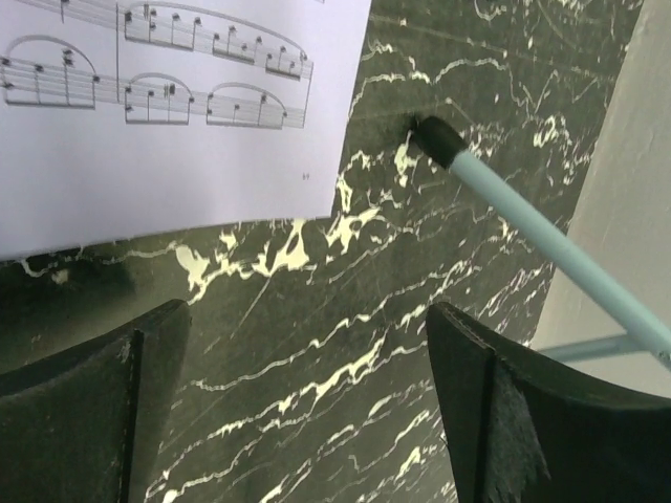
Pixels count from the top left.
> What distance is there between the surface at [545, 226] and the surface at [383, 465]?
approx 256 millimetres
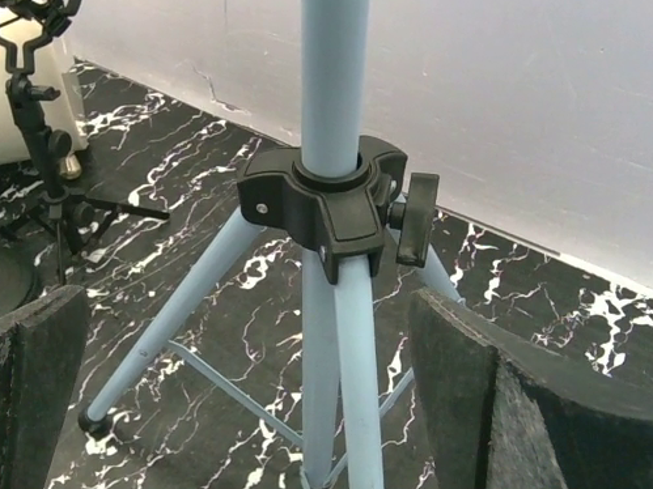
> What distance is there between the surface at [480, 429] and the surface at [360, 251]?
approx 84 millimetres
